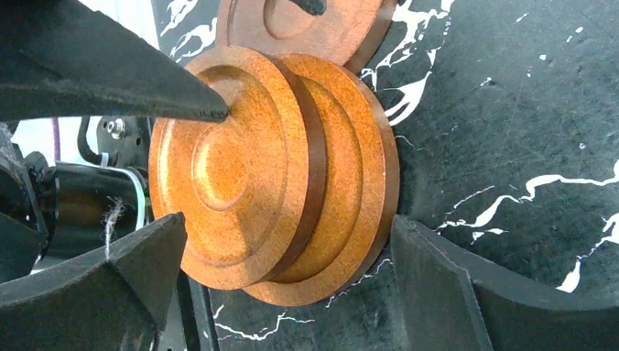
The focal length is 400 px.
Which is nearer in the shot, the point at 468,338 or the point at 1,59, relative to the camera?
the point at 468,338

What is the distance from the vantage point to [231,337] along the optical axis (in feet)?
0.656

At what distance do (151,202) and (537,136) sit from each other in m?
0.190

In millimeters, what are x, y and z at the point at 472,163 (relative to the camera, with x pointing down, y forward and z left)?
(-4, 142, -58)

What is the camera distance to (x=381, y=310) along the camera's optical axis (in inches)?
6.06

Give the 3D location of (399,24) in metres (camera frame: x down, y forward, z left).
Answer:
(-0.064, 0.169, -0.038)

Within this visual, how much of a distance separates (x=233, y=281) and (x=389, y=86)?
0.106m

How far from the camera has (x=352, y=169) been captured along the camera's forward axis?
151 millimetres

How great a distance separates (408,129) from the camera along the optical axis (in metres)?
0.159

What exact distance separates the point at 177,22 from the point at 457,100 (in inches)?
8.37

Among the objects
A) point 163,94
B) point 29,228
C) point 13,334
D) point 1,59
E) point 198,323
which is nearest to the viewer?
point 13,334

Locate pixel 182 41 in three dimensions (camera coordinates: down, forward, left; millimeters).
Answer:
(-91, 270, 87)

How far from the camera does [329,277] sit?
15.7cm

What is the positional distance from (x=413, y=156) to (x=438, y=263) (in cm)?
6.7

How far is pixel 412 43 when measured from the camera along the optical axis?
0.536 ft

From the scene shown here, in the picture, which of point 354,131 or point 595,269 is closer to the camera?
point 595,269

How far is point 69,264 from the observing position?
9.5 cm

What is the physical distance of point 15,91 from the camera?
109 mm

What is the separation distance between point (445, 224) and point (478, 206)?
13 millimetres

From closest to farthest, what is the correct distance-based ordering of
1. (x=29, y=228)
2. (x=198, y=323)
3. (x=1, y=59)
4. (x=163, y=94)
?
(x=1, y=59), (x=163, y=94), (x=29, y=228), (x=198, y=323)

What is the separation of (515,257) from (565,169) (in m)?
0.032

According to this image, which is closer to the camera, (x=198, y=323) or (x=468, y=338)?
(x=468, y=338)

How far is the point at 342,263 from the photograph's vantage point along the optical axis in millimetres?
153
